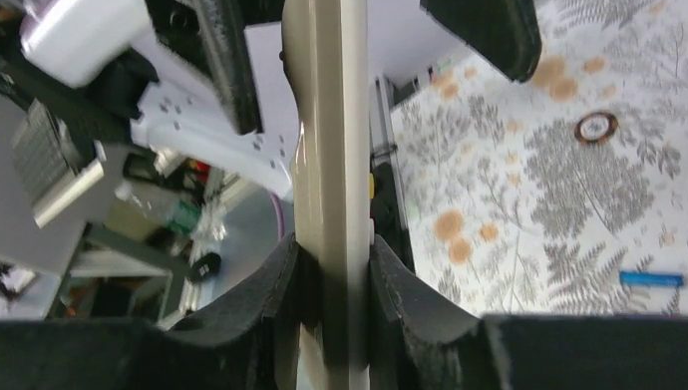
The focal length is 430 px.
**Question:** At what distance from the camera does pixel [80, 188] appear?
(A) 430 mm
(B) 718 mm
(C) 1201 mm
(D) 257 mm
**Answer:** (B)

**Question:** Which is at a greater distance from the camera, pixel [73, 182] or pixel [650, 179]?
(A) pixel [650, 179]
(B) pixel [73, 182]
**Answer:** (B)

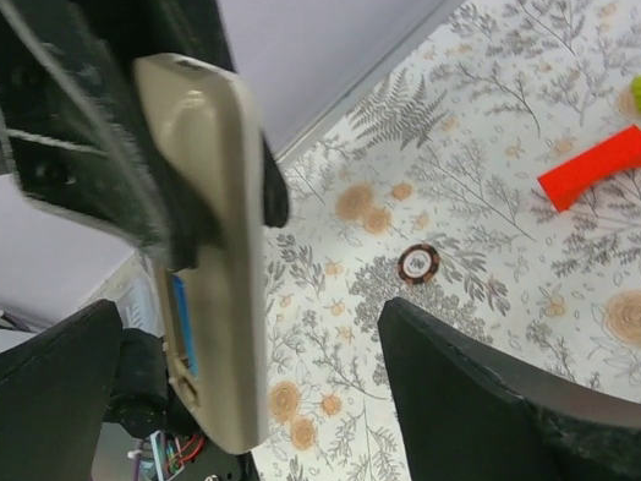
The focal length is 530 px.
**Question:** At what distance from the camera does pixel [350, 247] appear?
(A) 558 mm
(B) 821 mm
**Answer:** (A)

**Question:** Which is at a greater distance from the camera, pixel [59, 16] or pixel [532, 169]?
(A) pixel [532, 169]
(B) pixel [59, 16]
**Answer:** (A)

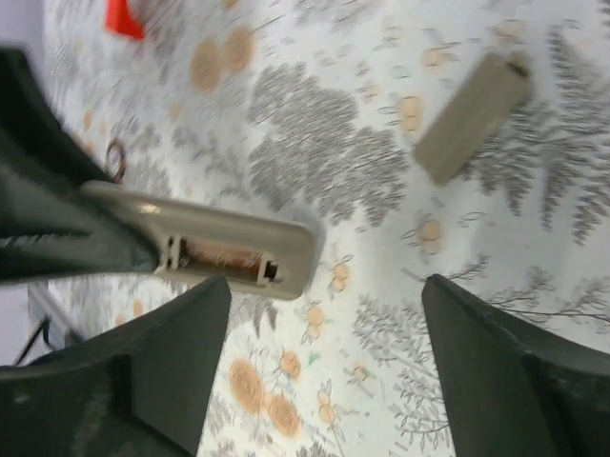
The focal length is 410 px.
**Question:** At what distance from the camera does pixel [468, 392] appear?
(A) 189 mm
(B) 54 mm
(C) 101 mm
**Answer:** (C)

**Question:** Which is at a greater distance from the camera, pixel [542, 347] or pixel [420, 107]?
(A) pixel [542, 347]
(B) pixel [420, 107]
**Answer:** (B)

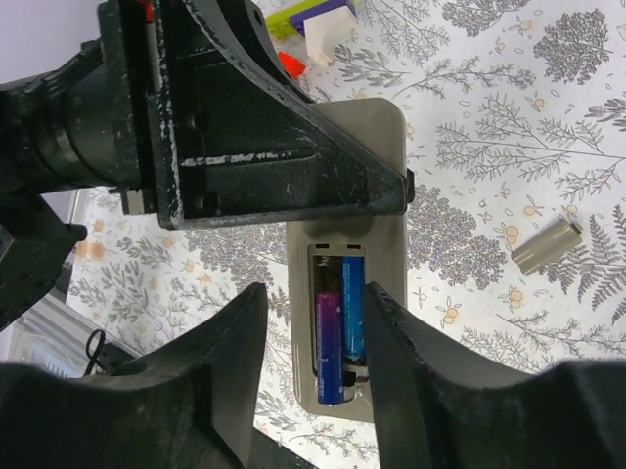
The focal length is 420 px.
**Question:** At what distance from the camera does pixel [314, 363] appear?
(A) 24 mm
(B) 176 mm
(C) 91 mm
(D) 47 mm
**Answer:** (B)

**Question:** Which is at a greater distance from the camera, pixel [108, 313] or pixel [367, 249]?
(A) pixel [108, 313]
(B) pixel [367, 249]
**Answer:** (A)

